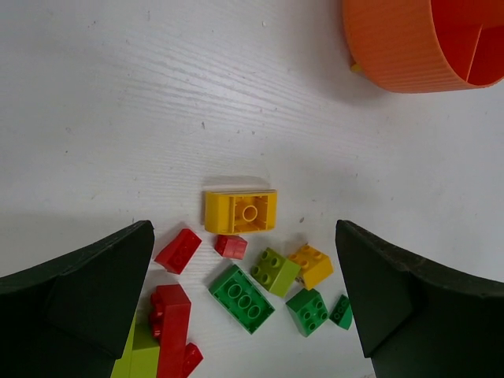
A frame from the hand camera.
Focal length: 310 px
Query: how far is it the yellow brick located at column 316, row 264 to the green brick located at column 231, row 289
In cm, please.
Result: ~7.8 centimetres
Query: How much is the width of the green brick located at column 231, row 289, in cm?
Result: ~3.1 centimetres
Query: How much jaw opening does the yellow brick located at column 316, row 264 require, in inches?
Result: ~1.2 inches
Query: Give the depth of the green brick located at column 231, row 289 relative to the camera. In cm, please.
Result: ~26.7 centimetres
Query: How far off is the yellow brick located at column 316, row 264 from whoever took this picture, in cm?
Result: ~27.8 centimetres
